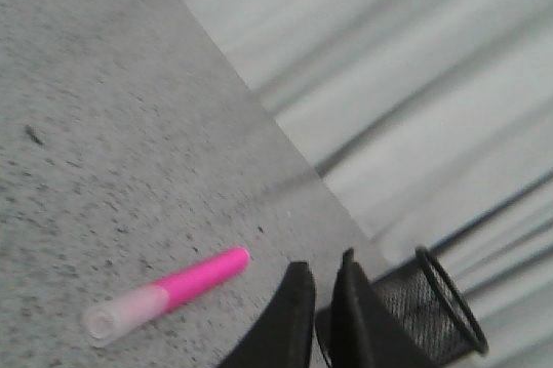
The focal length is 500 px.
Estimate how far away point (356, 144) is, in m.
0.680
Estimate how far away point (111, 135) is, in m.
0.299
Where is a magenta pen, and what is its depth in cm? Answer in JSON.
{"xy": [111, 319], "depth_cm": 21.3}
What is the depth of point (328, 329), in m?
0.373
